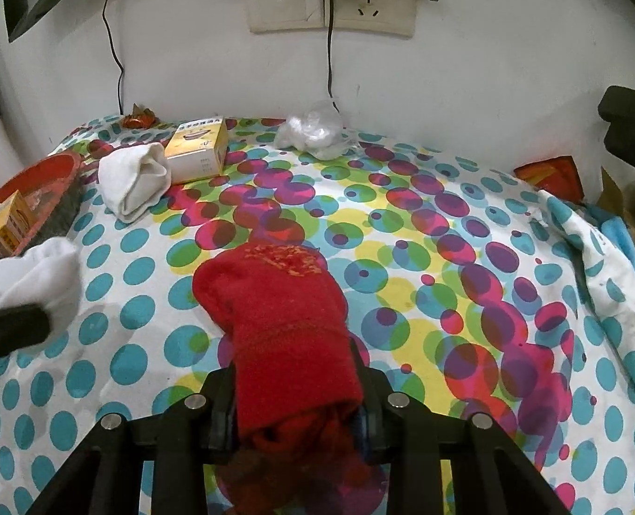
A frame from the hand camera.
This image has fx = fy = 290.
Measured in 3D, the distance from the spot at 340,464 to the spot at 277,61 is 0.35 m.
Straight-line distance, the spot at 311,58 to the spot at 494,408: 0.33 m.
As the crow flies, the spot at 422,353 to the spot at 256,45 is 0.33 m.
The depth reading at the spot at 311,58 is 0.25 m.
